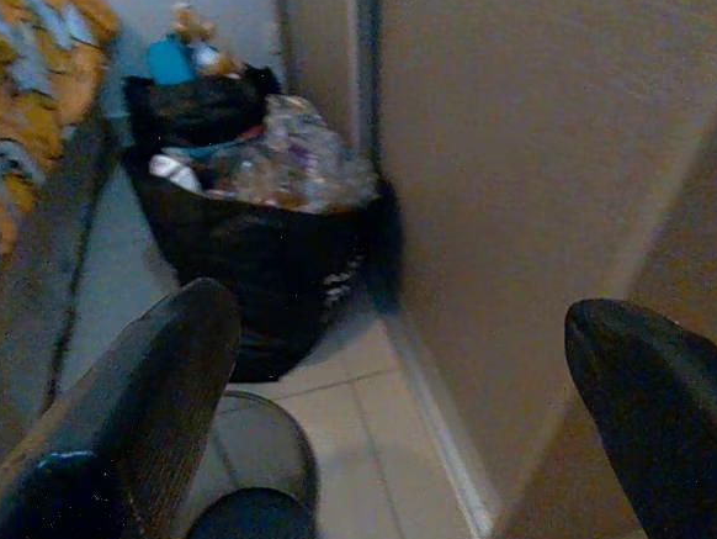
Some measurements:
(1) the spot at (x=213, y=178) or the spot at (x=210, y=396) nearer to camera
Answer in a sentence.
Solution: The closer one is the spot at (x=210, y=396).
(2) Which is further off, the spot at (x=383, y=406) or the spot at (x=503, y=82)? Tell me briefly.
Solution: the spot at (x=383, y=406)
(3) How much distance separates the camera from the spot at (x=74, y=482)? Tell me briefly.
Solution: About 0.056 m.
